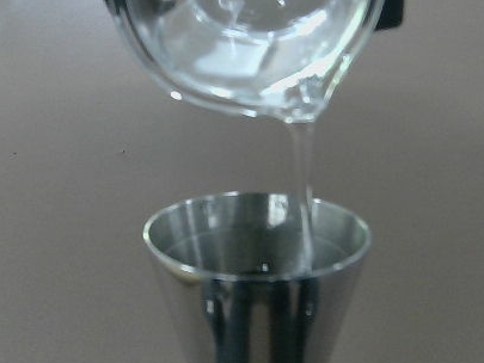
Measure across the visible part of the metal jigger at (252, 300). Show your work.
Physical size: about 4.0 cm
Endpoints: (166, 300), (348, 300)
Apparent size = 348 - 166 = 182 px
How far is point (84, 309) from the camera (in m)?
0.33
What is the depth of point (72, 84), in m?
0.55
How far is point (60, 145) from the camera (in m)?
0.47
